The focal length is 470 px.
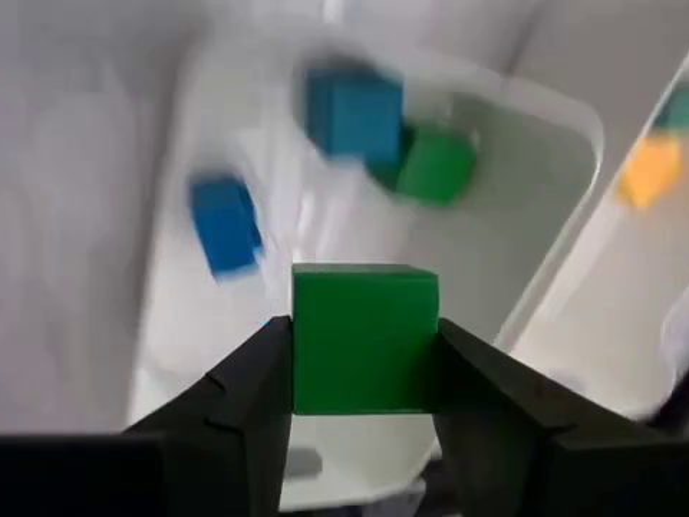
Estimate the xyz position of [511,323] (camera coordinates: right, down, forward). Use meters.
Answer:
(0.067, 0.026, 0.192)

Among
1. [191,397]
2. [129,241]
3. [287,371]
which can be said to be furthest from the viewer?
[129,241]

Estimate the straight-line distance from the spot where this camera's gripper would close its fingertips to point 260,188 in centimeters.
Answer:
12.1

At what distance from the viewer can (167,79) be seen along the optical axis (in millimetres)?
176

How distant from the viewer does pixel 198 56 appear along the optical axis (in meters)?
0.17

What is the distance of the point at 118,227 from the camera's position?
200 millimetres

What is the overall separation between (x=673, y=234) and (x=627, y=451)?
0.28 metres

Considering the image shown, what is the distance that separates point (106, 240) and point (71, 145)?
4.4cm

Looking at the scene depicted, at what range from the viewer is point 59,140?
17.4cm

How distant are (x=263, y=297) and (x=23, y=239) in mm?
113

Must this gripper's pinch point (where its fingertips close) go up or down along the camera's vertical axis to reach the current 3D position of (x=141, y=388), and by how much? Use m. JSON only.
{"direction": "down", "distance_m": 0.053}

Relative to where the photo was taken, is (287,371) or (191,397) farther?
(287,371)

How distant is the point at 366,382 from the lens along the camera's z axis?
0.10 metres

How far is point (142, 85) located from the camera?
0.570ft

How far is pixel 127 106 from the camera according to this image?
0.18 meters

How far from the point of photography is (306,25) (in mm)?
182

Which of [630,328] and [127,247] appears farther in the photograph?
[630,328]

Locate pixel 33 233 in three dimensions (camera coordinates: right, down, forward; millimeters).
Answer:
(-132, -11, 189)

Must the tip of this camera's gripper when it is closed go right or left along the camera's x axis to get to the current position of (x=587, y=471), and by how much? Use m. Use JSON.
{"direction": "right", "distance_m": 0.023}

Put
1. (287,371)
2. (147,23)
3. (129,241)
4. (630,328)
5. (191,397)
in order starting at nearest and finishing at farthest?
(191,397)
(287,371)
(147,23)
(129,241)
(630,328)

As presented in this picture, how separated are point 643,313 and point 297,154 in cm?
23.0

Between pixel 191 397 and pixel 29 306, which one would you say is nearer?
pixel 191 397

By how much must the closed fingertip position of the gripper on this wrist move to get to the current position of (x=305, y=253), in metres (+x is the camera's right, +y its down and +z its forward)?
(-0.024, -0.021, 0.129)

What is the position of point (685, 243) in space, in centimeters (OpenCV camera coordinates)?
(19.0, -0.8, 27.0)

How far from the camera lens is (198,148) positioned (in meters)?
0.19

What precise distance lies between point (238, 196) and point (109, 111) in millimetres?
60

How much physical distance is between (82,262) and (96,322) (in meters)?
0.04
